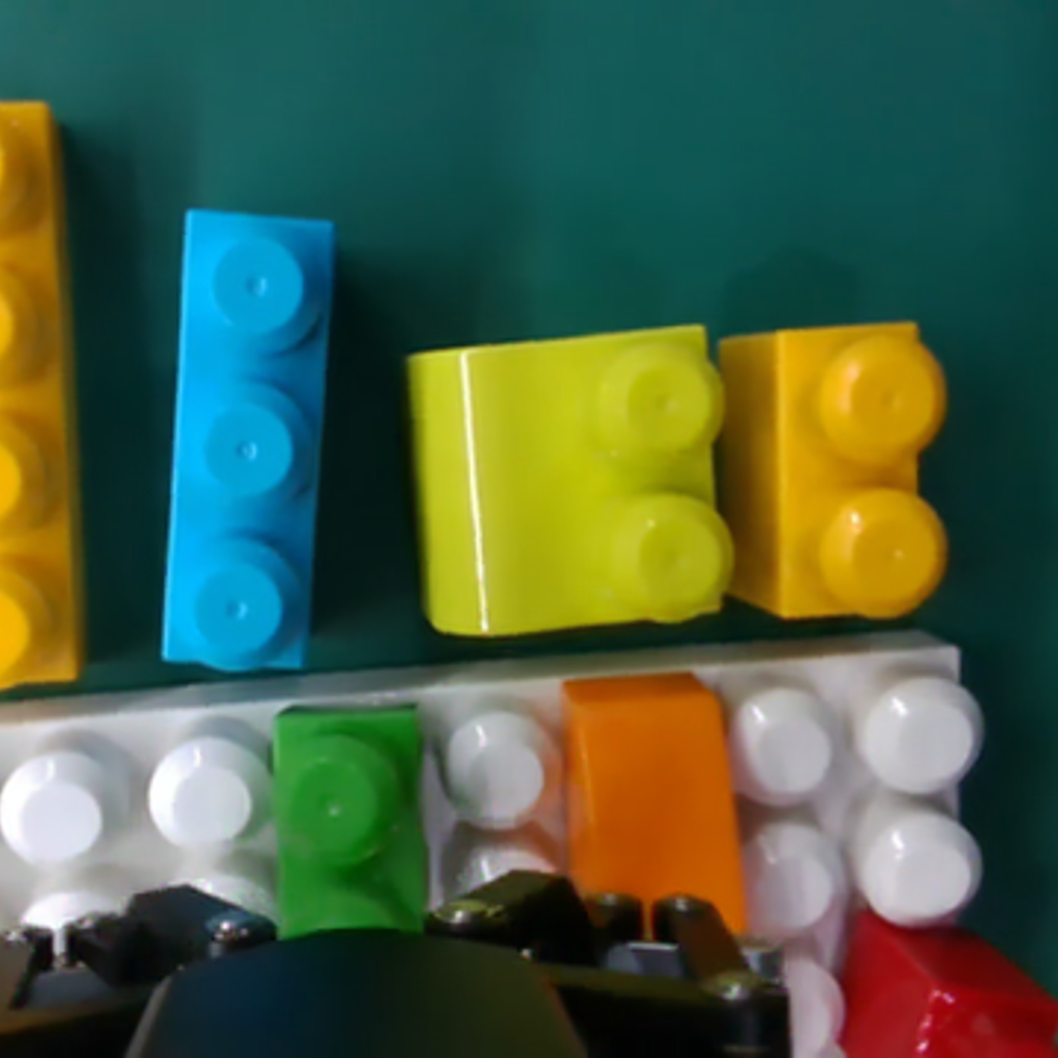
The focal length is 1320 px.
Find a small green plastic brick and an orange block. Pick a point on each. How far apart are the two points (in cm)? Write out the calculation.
Small green plastic brick: at (348, 750), depth: about 28.5 cm
Orange block: at (650, 765), depth: about 29.0 cm
Offset across the image: about 6.6 cm
Depth offset = 29.0 - 28.5 = 0.5 cm
Total distance = sqrt(offset across the image^2 + depth offset^2) = sqrt(6.6^2 + 0.5^2) = 6.6 cm
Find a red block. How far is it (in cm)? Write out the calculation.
Position in the image: (944, 1000)
Opposite edges: (844, 984), (1035, 984)
Size in pixels = 1035 - 844 = 191 px
Real size: about 4.2 cm
Distance = focal length * real size / size in pixels = 1320 * 4.2 / 191 = 29.0 cm
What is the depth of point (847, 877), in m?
0.321
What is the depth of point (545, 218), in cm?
32.0
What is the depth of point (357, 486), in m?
0.325
